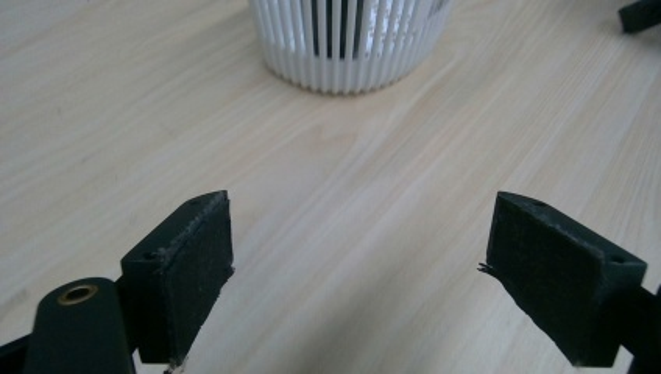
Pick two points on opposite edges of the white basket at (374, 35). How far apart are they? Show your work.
Physical size ~ 11.4 cm
Edge pixels: (264, 46), (432, 46)
Size in pixels = 432 - 264 = 168 px
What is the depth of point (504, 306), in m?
0.158
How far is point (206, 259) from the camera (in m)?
0.082
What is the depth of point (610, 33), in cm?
28.0
